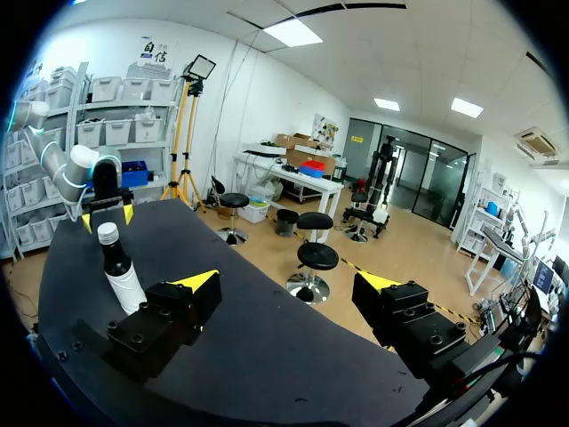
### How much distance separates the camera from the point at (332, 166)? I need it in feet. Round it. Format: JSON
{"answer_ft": 11}

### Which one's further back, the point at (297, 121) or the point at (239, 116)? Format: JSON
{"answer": "point at (297, 121)"}

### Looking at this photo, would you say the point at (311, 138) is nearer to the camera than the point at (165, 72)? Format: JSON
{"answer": false}

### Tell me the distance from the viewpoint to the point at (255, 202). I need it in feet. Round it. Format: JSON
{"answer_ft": 8}

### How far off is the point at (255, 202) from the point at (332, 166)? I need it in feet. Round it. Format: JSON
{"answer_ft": 6}

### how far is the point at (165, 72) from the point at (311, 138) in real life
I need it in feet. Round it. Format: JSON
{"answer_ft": 11}

